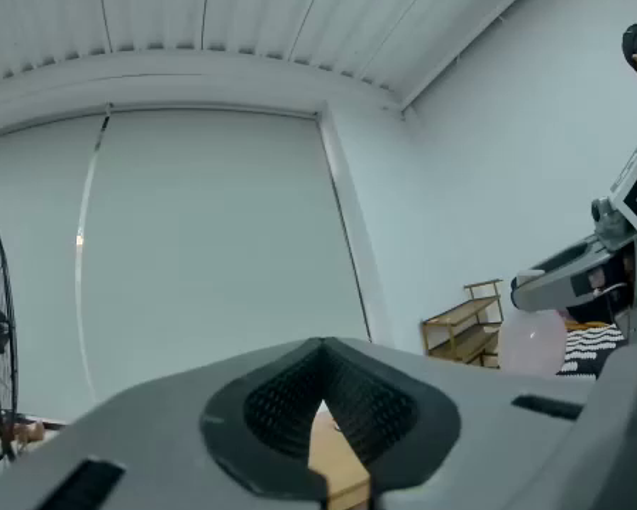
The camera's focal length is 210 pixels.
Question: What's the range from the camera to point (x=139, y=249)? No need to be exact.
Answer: 105 centimetres, roughly.

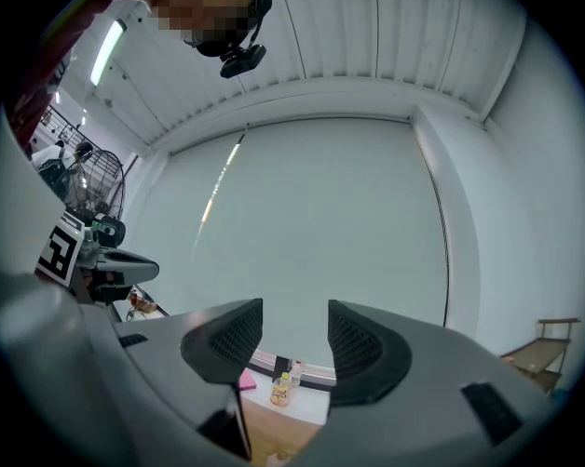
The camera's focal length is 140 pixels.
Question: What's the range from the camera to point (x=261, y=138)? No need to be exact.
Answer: 131 centimetres, roughly.

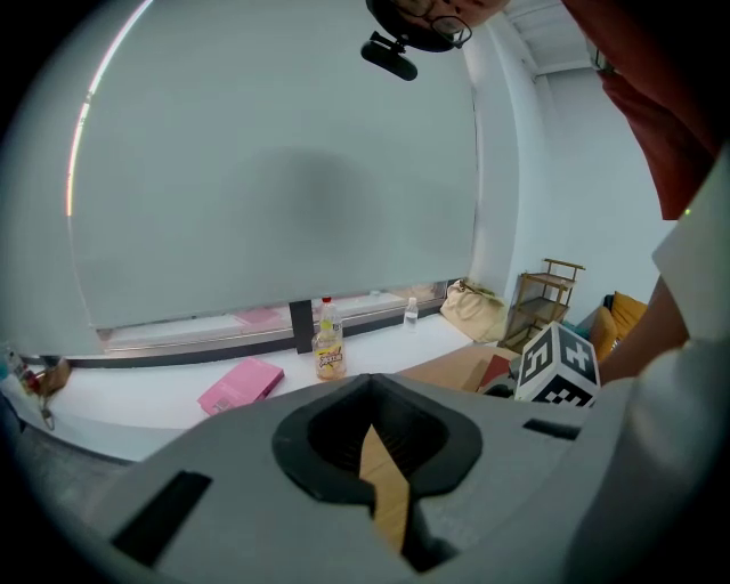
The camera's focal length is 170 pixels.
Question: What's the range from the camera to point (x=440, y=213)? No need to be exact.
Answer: 69 centimetres, roughly.

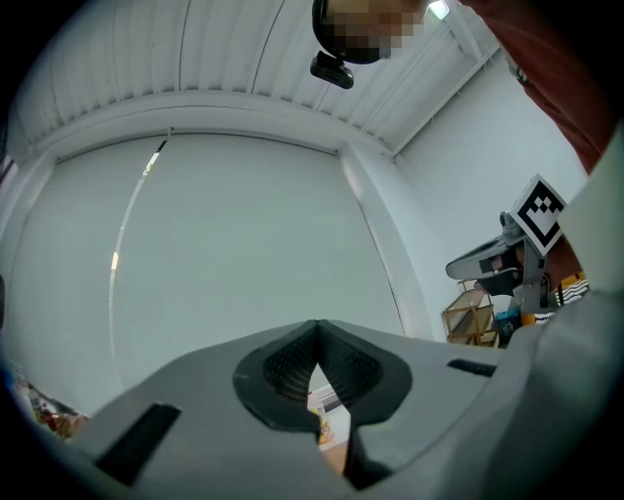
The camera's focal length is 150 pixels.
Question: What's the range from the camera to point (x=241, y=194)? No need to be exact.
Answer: 87 centimetres, roughly.

